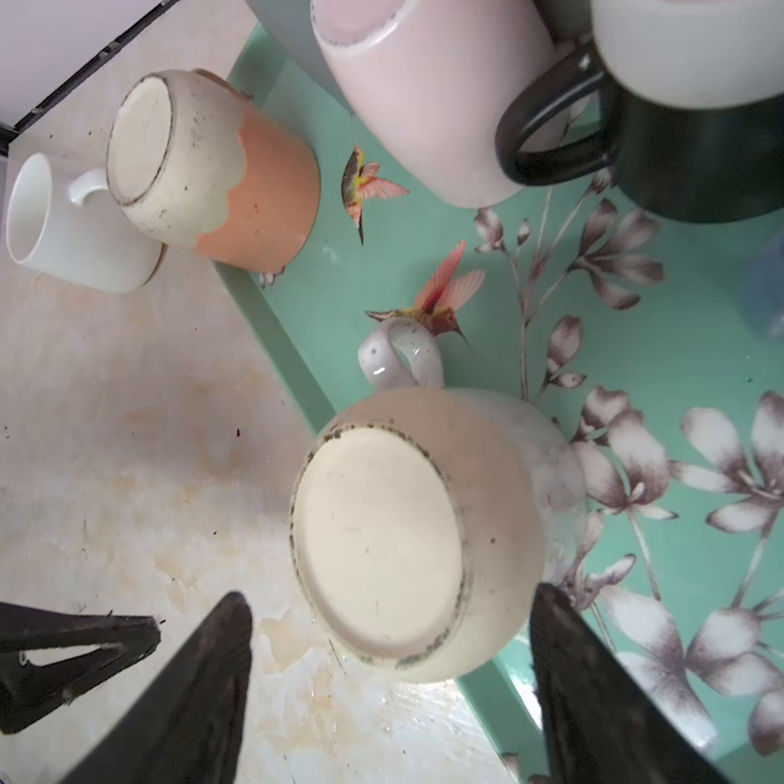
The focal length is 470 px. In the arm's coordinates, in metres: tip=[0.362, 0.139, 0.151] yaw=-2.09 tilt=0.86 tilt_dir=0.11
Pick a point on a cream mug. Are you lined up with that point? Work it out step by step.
Cream mug: at (441, 493)
Going straight down, the gripper lands at: (464, 570)
Offset right in the image ~ -0.006 m
Offset up in the image ~ 0.018 m
Image right, in the arm's axes = (cos(yaw), sin(yaw)) = (cos(-2.09), sin(-2.09)) = (-0.496, -0.868)
Image up, in the arm's axes = (-sin(yaw), cos(yaw)) = (0.868, -0.496)
Move = offset right * image right + offset up * image up = -0.006 * (-0.496, -0.868) + 0.018 * (0.868, -0.496) = (0.019, -0.004) m
Target = tip + move = (0.362, 0.139) + (0.019, -0.004) = (0.381, 0.135) m
Distance to move = sqrt(0.019**2 + (-0.004)**2) = 0.019 m
Lined up (within 0.02 m)? 0.019 < 0.02, so yes
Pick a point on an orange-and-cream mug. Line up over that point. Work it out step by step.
Orange-and-cream mug: at (209, 174)
Going straight down, the gripper lands at: (464, 570)
Offset right in the image ~ -0.139 m
Offset up in the image ~ 0.158 m
Image right, in the arm's axes = (cos(yaw), sin(yaw)) = (cos(-2.09), sin(-2.09)) = (-0.496, -0.868)
Image up, in the arm's axes = (-sin(yaw), cos(yaw)) = (0.868, -0.496)
Move = offset right * image right + offset up * image up = -0.139 * (-0.496, -0.868) + 0.158 * (0.868, -0.496) = (0.206, 0.042) m
Target = tip + move = (0.362, 0.139) + (0.206, 0.042) = (0.568, 0.181) m
Distance to move = sqrt(0.206**2 + 0.042**2) = 0.210 m
Lined up before moving (within 0.02 m)? 0.210 >= 0.02, so no
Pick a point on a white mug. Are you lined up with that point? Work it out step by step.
White mug: at (70, 238)
Going straight down, the gripper lands at: (464, 570)
Offset right in the image ~ -0.318 m
Offset up in the image ~ 0.173 m
Image right, in the arm's axes = (cos(yaw), sin(yaw)) = (cos(-2.09), sin(-2.09)) = (-0.496, -0.868)
Image up, in the arm's axes = (-sin(yaw), cos(yaw)) = (0.868, -0.496)
Move = offset right * image right + offset up * image up = -0.318 * (-0.496, -0.868) + 0.173 * (0.868, -0.496) = (0.308, 0.190) m
Target = tip + move = (0.362, 0.139) + (0.308, 0.190) = (0.670, 0.329) m
Distance to move = sqrt(0.308**2 + 0.190**2) = 0.362 m
Lined up (within 0.02 m)? 0.362 >= 0.02, so no
